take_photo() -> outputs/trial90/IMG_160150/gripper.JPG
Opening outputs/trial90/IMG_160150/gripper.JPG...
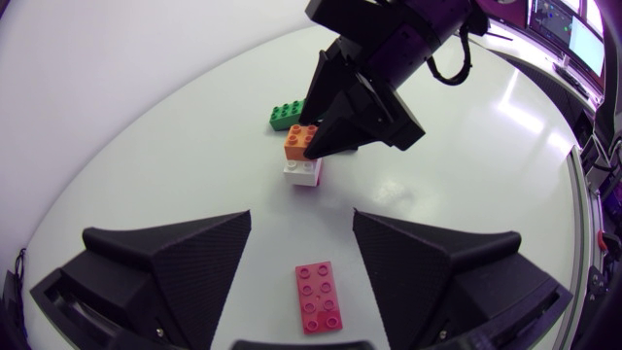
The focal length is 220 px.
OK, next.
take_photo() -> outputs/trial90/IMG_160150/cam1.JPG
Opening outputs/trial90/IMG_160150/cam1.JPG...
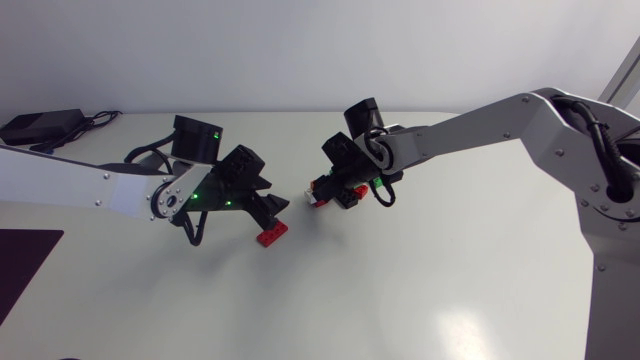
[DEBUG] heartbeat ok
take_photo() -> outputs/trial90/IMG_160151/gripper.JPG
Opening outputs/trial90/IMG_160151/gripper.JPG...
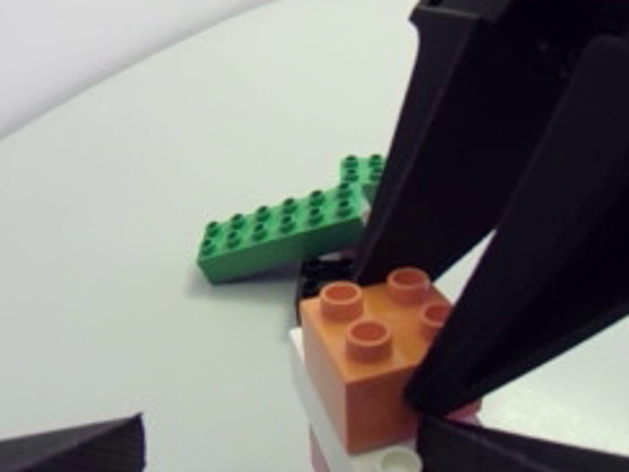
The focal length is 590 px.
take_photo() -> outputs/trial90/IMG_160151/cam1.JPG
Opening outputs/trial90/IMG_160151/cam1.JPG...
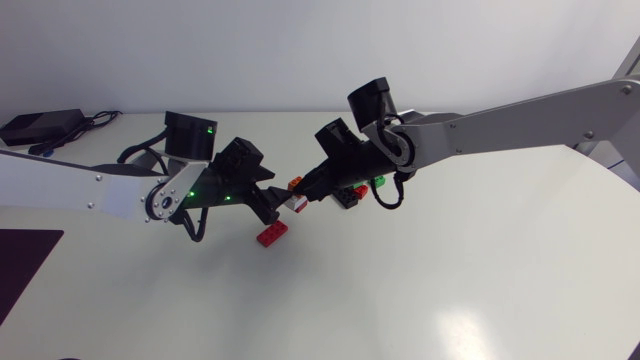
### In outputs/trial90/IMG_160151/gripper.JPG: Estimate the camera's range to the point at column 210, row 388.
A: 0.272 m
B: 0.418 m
A

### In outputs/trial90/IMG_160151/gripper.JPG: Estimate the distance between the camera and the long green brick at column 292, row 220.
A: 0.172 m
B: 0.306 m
B

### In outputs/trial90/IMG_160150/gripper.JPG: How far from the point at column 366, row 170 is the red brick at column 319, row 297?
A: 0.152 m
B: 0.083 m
A

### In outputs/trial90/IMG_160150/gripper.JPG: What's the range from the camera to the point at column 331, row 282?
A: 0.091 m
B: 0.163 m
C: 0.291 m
B

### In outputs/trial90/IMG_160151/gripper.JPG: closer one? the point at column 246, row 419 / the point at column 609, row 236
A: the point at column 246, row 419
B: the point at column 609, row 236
B

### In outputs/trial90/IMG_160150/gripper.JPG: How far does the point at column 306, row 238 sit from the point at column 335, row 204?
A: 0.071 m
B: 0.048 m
B

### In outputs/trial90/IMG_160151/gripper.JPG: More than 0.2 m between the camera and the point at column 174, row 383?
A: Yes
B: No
A

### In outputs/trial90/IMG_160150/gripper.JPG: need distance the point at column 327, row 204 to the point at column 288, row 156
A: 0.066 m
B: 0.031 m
A

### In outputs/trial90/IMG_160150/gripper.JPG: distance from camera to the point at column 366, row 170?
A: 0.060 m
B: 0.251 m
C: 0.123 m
B

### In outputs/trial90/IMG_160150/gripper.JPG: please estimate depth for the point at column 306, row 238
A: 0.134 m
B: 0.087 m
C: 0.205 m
C

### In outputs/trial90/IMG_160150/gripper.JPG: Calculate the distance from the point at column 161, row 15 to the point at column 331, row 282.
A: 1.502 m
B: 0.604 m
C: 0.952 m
B

